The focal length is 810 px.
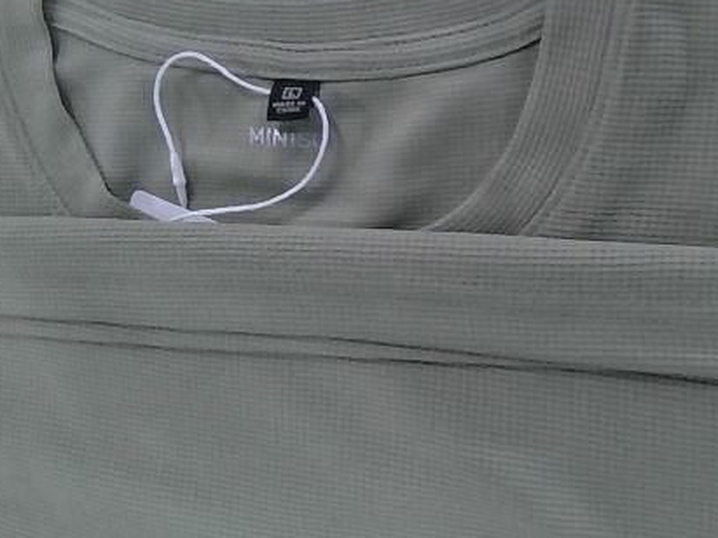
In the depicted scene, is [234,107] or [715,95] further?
[234,107]

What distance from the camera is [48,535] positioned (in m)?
0.29

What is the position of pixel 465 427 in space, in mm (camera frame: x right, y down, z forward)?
(32, 48, 245)

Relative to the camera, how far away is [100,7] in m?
0.26

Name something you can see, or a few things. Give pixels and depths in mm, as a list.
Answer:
- collar (533, 151): 231 mm

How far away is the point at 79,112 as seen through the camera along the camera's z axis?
27.2 centimetres

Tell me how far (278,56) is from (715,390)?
16.1 centimetres

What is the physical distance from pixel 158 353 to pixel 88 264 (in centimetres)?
3.9

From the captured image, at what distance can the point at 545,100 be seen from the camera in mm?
228

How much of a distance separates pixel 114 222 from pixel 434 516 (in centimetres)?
14.0

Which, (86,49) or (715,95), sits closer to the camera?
(715,95)

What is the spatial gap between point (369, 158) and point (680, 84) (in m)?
0.09

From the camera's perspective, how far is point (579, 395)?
0.23 meters

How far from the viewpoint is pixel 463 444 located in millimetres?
246

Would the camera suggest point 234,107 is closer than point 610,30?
No

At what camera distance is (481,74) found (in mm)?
234

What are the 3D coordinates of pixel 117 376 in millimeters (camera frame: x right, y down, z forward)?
(-81, 36, 280)

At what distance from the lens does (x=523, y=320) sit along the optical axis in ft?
0.77
